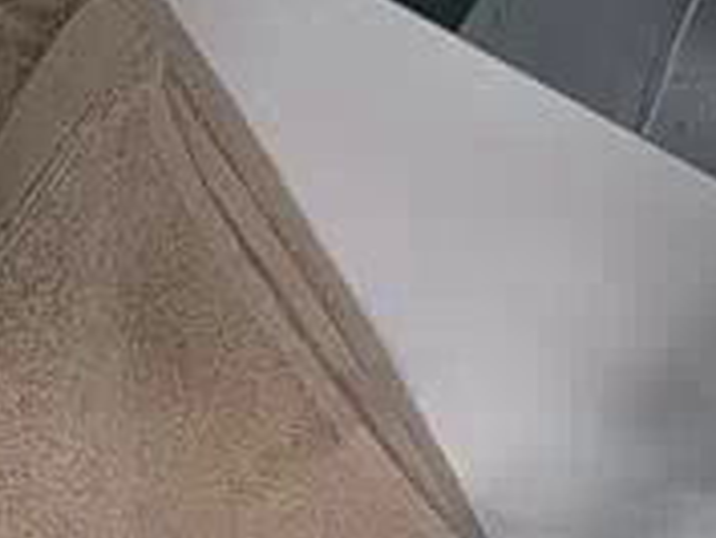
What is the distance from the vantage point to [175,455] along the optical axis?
0.30 m

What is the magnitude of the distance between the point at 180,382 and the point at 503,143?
0.14m

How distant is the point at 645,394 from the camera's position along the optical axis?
1.380 feet

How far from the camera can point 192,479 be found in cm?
31.0

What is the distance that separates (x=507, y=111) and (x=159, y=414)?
15.7 cm

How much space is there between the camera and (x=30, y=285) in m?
0.24

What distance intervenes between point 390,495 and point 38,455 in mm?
150

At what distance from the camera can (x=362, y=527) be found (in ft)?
1.19

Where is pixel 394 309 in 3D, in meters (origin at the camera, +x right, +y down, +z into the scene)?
(0.012, 0.015, 0.335)

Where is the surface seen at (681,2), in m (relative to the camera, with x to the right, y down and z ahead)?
(0.443, -0.375, 1.370)

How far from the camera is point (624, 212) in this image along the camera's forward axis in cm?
36.4

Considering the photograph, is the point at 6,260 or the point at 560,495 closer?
the point at 6,260

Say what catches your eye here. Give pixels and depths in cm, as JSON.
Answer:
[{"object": "towel", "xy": [119, 438], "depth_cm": 28.4}]

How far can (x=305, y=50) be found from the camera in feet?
0.90

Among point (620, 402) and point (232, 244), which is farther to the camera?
point (620, 402)

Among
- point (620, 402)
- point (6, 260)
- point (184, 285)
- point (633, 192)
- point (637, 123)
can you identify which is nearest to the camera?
point (6, 260)

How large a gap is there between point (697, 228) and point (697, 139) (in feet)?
3.97

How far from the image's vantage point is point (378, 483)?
0.35 meters
